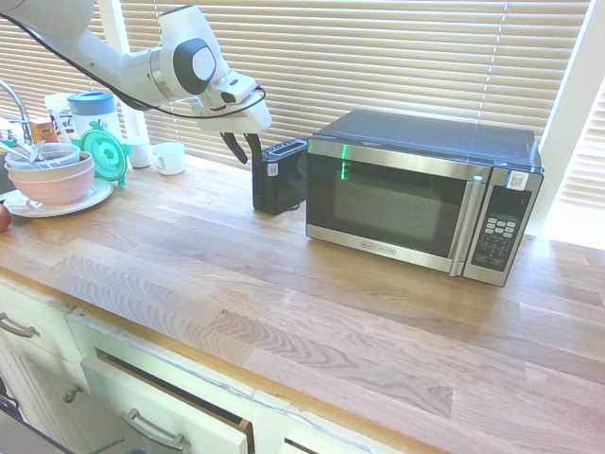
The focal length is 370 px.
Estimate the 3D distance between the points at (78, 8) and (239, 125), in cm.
37.6
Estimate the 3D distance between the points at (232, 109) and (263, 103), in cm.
6.8
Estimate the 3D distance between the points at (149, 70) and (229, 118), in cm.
19.9
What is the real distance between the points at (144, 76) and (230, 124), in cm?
21.0
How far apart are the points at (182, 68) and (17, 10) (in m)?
0.229
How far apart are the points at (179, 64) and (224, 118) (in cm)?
20.0
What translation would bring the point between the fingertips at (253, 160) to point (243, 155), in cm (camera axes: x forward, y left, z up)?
0.2, 2.5, 1.2
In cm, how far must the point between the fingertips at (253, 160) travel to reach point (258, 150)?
5.0
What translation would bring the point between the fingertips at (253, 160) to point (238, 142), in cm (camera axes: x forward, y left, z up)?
-1.8, 3.3, 3.9
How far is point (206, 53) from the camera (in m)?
0.643
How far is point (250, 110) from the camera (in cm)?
72.8
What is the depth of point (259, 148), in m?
0.846
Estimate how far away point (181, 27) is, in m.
0.629
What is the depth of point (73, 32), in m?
0.461
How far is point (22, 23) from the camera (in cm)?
43.2
